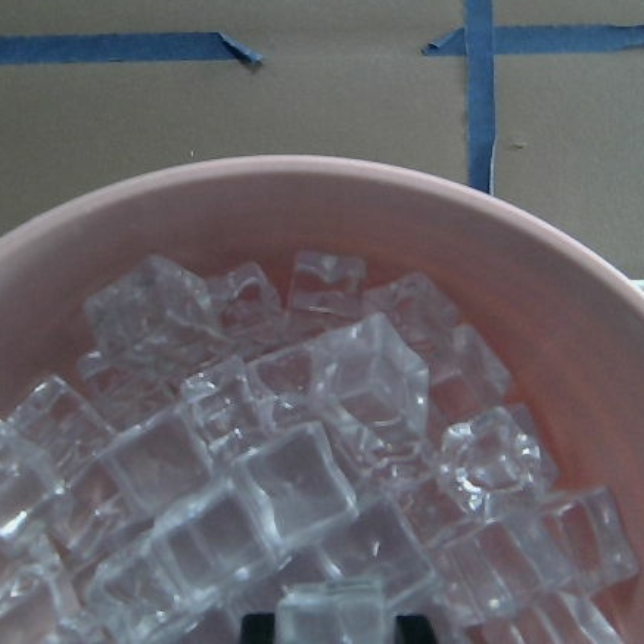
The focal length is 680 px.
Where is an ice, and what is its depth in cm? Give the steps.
Position in the image: (348, 613)
Opposite edges: (276, 611), (388, 611)
Apparent size = 388 − 276 = 112 px
True size ≈ 2.4 cm
Depth = focal length × true size ÷ apparent size = 680 × 2.4 ÷ 112 = 14.6 cm
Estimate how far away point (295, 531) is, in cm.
16.8
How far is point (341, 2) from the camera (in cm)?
24.0
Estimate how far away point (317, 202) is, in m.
0.177
